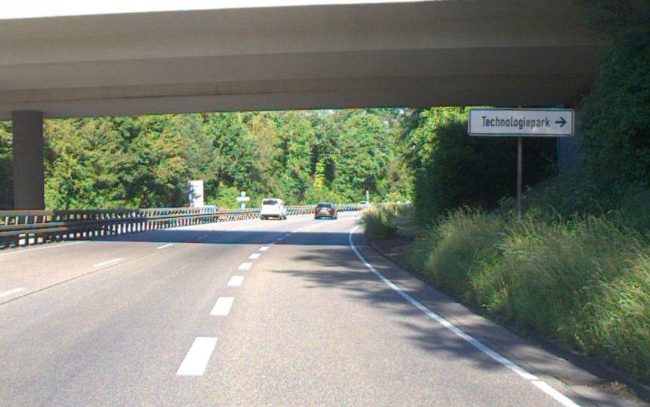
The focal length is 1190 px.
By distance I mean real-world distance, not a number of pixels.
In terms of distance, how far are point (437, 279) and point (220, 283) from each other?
4.25 meters

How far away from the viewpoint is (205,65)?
35465 mm

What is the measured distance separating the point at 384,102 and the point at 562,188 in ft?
69.0

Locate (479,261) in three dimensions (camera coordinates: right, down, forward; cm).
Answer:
(251, 90, 1936)

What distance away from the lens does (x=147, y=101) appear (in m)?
44.5

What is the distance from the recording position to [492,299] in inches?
694

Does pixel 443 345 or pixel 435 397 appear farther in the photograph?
pixel 443 345

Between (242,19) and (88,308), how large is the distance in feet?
54.9

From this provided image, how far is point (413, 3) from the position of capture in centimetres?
3148

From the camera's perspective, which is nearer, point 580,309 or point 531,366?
point 531,366

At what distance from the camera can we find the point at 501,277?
17288 mm

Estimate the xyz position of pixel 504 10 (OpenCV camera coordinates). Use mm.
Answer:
(4820, -4952, 32268)

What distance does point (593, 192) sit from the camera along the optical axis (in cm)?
2372

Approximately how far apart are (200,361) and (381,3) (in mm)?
20705

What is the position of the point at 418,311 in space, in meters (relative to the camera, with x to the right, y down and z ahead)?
(1.37, 1.53, 17.63)

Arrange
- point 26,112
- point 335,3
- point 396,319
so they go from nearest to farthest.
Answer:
point 396,319 → point 335,3 → point 26,112

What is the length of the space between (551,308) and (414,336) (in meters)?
1.68

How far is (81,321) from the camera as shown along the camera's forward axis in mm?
15346

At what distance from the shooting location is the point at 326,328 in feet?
49.4

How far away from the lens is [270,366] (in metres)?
11.4

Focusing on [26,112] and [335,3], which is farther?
[26,112]

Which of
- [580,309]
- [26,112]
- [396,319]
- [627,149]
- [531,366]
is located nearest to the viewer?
[531,366]

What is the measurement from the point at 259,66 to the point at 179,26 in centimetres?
353
